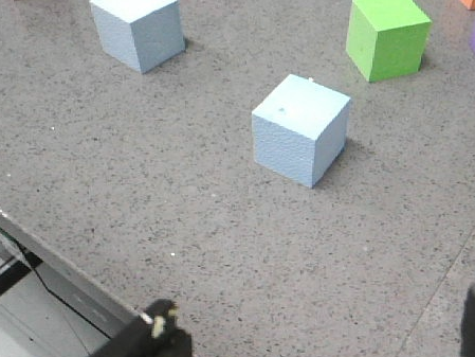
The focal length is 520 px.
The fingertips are 23.0 cm off the tabletop.
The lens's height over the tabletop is 33.9 cm.
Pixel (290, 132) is 5.5 cm above the tabletop.
